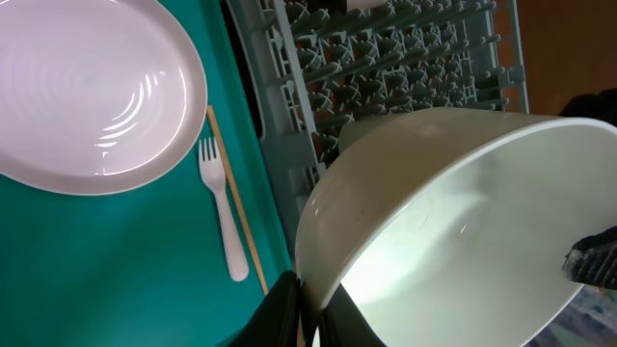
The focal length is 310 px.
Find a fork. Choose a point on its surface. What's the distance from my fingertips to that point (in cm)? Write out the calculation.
Where the fingertips would meet: at (306, 284), depth ≈ 9.5 cm
Fork: at (210, 160), depth ≈ 32.6 cm
Ahead = object depth - fingertip depth = 32.6 - 9.5 = 23.1 cm
Right of the fingertips ≈ -10.2 cm
Down from the fingertips ≈ -4.8 cm
Straight-line distance = √(ahead² + right² + down²) = √(23.1² + (-10.2)² + (-4.8)²) = 25.7 cm
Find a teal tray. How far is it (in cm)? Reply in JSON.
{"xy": [117, 280], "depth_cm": 28.3}
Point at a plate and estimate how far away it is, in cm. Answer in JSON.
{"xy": [103, 97], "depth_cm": 27.2}
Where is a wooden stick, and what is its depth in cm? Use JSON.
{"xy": [210, 110], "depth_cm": 32.4}
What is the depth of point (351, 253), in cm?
7.1
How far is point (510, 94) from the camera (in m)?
0.566
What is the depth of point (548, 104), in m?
0.723
